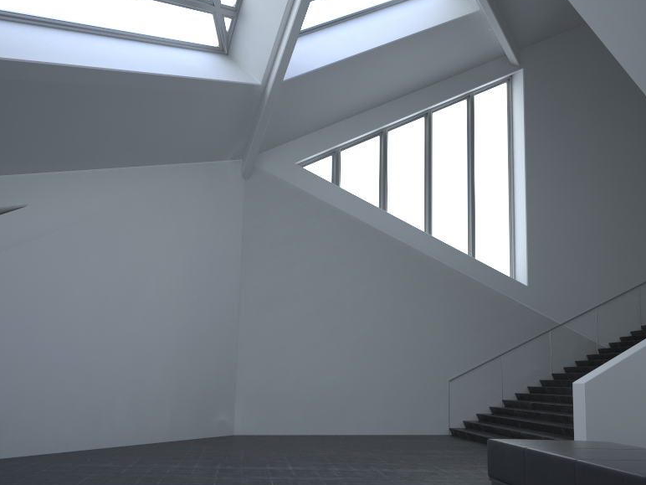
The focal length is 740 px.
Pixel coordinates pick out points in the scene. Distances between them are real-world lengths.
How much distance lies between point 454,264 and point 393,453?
6.83m

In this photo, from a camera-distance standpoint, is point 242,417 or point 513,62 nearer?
point 242,417

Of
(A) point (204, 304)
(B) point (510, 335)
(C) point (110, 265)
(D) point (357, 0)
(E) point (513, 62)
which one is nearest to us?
(C) point (110, 265)

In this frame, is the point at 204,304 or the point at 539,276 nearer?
the point at 204,304

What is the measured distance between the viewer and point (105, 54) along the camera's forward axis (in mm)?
11362

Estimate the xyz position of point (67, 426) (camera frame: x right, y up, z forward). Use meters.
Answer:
(-3.94, -2.84, 11.29)

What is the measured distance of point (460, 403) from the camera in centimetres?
1774

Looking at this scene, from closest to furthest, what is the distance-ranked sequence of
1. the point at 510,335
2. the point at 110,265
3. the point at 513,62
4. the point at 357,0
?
the point at 110,265 → the point at 357,0 → the point at 510,335 → the point at 513,62

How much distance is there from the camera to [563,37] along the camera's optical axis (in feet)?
68.3

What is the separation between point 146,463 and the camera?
33.0ft

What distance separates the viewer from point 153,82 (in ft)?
39.5

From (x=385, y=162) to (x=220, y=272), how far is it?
5.52m

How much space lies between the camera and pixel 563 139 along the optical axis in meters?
20.2

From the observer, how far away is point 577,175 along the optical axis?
20228 millimetres

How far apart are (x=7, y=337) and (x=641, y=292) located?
16.6 metres

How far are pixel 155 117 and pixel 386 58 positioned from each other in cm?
621

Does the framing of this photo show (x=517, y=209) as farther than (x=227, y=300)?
Yes

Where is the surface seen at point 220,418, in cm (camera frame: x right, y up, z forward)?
(-211, -361, 1512)

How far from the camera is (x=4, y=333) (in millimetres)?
10330

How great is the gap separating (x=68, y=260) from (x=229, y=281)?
470 cm

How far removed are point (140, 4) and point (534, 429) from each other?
1060cm

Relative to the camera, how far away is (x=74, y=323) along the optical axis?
456 inches

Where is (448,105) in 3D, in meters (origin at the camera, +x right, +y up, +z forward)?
(3.30, 3.58, 19.67)
